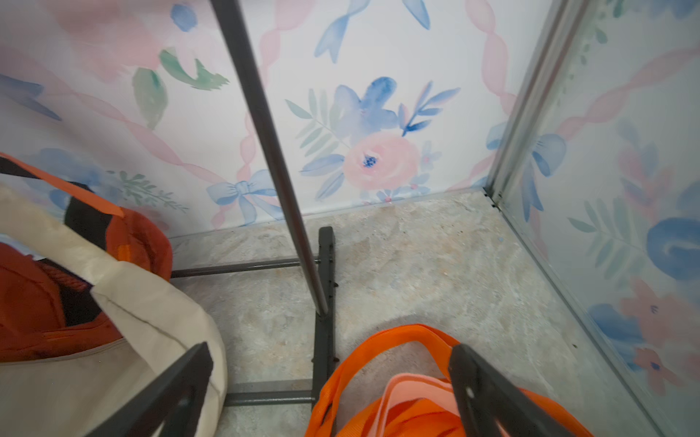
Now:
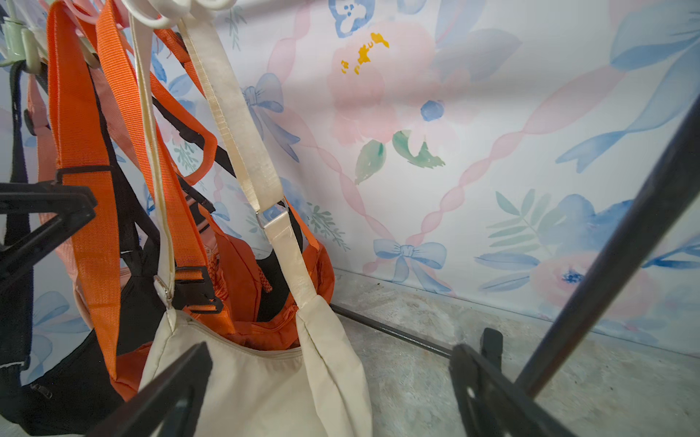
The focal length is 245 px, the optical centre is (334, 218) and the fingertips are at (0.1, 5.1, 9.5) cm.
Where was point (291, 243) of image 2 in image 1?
[25, 211]
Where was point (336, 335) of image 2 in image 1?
[158, 292]
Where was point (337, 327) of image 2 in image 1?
[158, 284]
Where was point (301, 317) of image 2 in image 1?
[100, 292]
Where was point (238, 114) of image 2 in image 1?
out of view
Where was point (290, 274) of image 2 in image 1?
[57, 250]
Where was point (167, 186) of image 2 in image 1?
out of view
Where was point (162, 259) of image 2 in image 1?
out of view
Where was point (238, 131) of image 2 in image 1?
out of view
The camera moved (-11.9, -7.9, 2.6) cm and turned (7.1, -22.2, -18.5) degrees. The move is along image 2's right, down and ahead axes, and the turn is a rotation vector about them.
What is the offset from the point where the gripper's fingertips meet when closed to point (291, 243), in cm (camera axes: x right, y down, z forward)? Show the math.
Same point in image 1: (25, 211)
Lens distortion: small
With the camera's turn undone = (25, 211) rotated by (-7.1, 22.2, 18.5) degrees = (205, 182)
Disparity in x = 205 − 291 = -86 px
Pixels from centre = 205 − 334 = -129 px
Depth = (focal length × move right − pixels from centre × move ahead) ÷ disparity = (245 × (-11.9) − (-129) × 2.6) ÷ (-86) = (-2915.5 − (-335.4)) ÷ (-86) = -2580.1 ÷ (-86) = 30.0 cm
Right of the camera ≈ -5.2 cm
Down from the camera ≈ 2.8 cm
Offset = (right, down, depth) − fingertips = (-5.2, 2.8, 30.0) − (0.1, 5.1, 9.5) = (-5.3, -2.3, 20.5) cm
Between the fingers? no
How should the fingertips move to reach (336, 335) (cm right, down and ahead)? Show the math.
Same point in image 1: (158, 292)
Lens distortion: small
With the camera's turn undone = (158, 292) rotated by (-7.1, 22.2, 18.5) degrees = (256, 272)
Disparity in x = 256 − 336 = -80 px
Pixels from centre = 256 − 334 = -78 px
Depth = (focal length × move right − pixels from centre × move ahead) ÷ disparity = (245 × (-11.9) − (-78) × 2.6) ÷ (-80) = (-2915.5 − (-202.8)) ÷ (-80) = -2712.7 ÷ (-80) = 33.9 cm
Right of the camera ≈ 0.3 cm
Down from the camera ≈ 15.1 cm
Offset = (right, down, depth) − fingertips = (0.3, 15.1, 33.9) − (0.1, 5.1, 9.5) = (0.2, 10.0, 24.4) cm
Between the fingers? no
